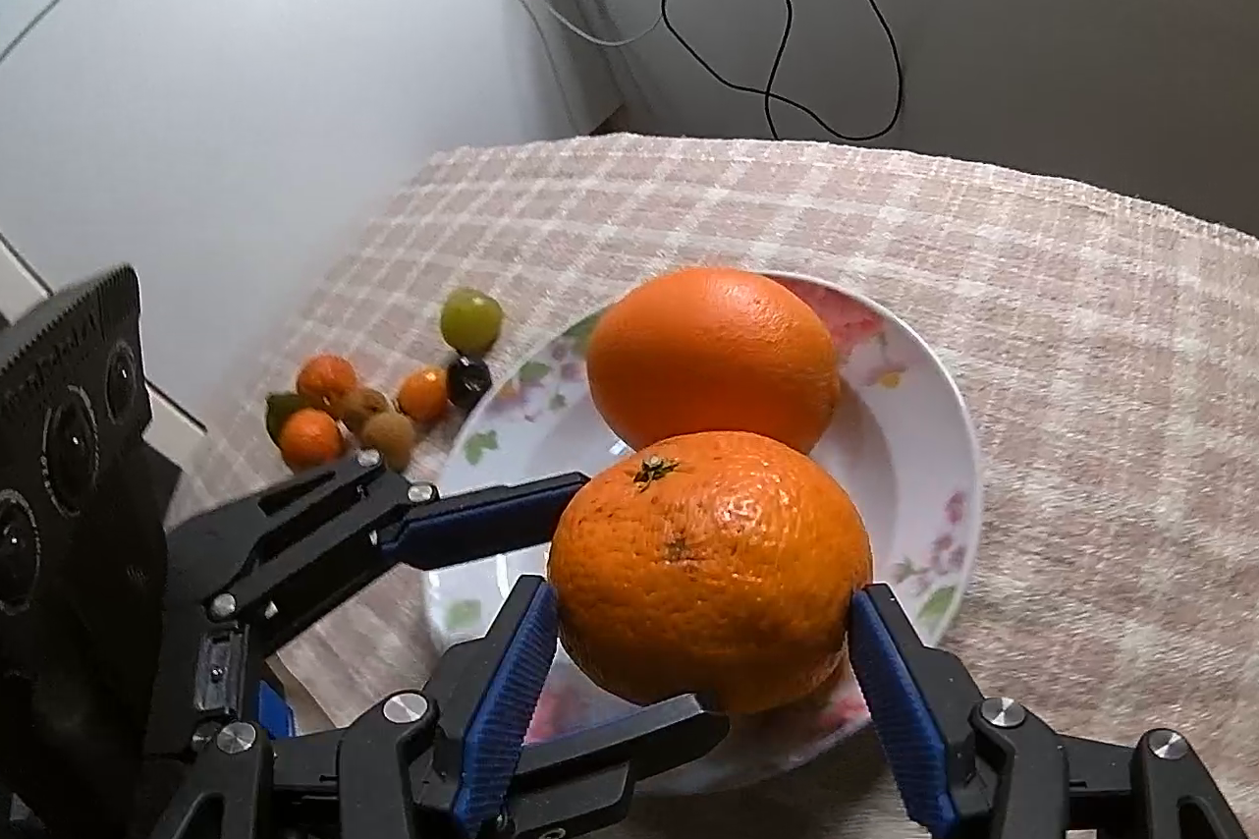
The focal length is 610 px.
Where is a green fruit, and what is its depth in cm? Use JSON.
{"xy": [471, 319], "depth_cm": 28.4}
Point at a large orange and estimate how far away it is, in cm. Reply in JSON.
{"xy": [711, 563], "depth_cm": 10.7}
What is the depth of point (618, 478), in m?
0.126
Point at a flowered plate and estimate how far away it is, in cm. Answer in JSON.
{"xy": [897, 443], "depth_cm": 17.3}
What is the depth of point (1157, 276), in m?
0.193
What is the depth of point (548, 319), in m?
0.294
